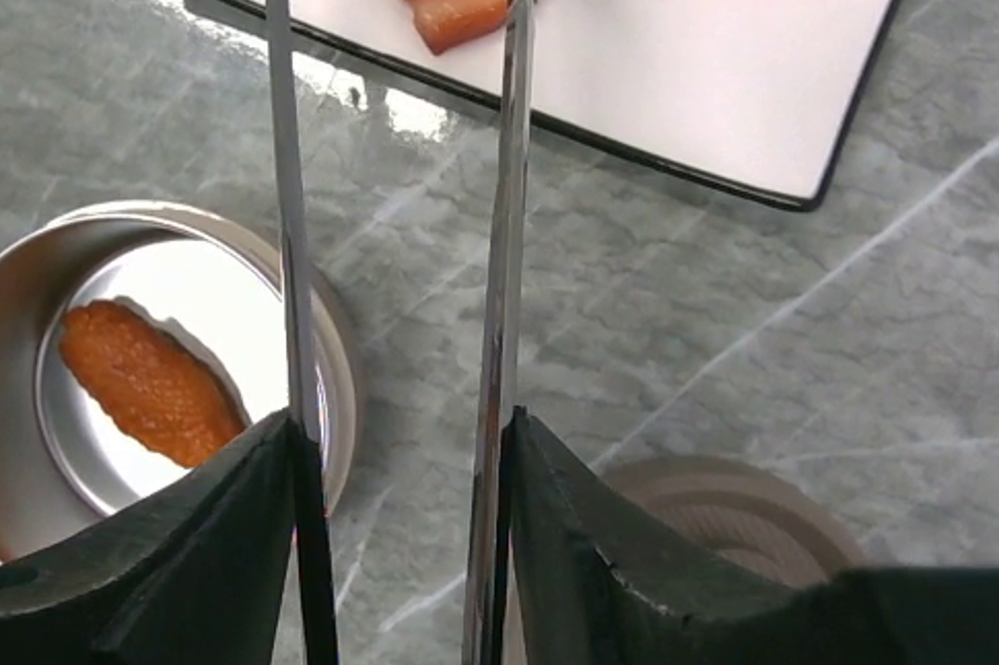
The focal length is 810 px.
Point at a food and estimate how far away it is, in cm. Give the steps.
Location: (163, 398)
Opposite edges: (109, 417), (180, 346)
Size in pixels = √((180 − 109)² + (417 − 346)²) = 100 px
Physical size ≈ 3.2 cm
Depth = focal length × physical size ÷ size in pixels = 810 × 3.2 ÷ 100 = 25.9 cm
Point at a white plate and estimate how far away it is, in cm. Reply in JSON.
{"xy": [686, 56], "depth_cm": 23.4}
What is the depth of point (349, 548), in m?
0.268
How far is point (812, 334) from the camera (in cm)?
25.2
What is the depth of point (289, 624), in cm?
27.2
